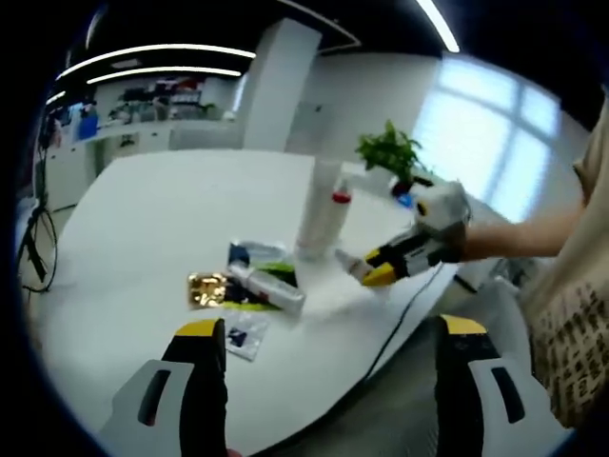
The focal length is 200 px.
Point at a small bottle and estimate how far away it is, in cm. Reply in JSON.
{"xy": [263, 285], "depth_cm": 26.1}
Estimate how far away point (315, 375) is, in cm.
20.0
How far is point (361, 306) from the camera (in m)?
0.32
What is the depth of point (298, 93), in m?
2.43
